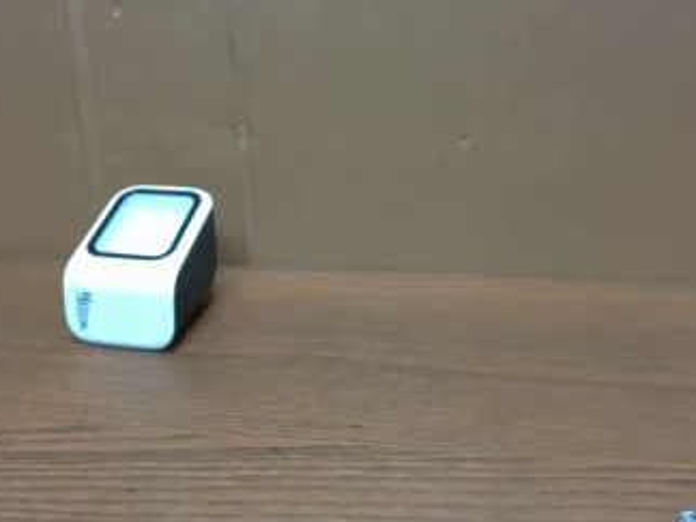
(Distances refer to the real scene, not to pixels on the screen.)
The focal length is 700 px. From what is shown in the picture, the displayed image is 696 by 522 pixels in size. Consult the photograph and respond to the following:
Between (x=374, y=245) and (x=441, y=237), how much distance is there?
6.1 centimetres

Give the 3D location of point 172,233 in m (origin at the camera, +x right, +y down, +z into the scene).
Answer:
(-0.134, -0.021, 0.529)

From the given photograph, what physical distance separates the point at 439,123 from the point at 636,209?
0.182m

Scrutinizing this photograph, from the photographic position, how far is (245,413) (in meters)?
0.436

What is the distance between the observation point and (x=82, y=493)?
36.8cm

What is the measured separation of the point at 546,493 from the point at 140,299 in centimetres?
30.1

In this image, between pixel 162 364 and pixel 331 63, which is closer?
pixel 162 364

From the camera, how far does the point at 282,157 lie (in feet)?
2.042

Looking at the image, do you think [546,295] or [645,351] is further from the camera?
[546,295]

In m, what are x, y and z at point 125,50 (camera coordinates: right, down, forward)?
(-0.193, -0.183, 0.607)

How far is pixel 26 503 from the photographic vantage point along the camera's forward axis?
1.185 feet

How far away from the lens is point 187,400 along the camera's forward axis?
450 mm

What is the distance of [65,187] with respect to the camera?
660mm

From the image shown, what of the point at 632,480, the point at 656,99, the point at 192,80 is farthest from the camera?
the point at 192,80

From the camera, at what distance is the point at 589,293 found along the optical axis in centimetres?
59.8

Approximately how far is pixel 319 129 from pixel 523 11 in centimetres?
18.9

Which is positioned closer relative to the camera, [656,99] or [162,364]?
[162,364]

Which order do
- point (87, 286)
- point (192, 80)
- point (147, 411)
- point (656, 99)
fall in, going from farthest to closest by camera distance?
point (192, 80), point (656, 99), point (87, 286), point (147, 411)

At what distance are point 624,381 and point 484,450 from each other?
0.128m

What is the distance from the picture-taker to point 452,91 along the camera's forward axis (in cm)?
58.4

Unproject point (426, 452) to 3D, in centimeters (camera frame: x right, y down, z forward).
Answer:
(4.6, 11.1, 40.2)

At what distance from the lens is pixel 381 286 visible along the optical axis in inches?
24.05

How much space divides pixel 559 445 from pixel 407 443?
8.9cm
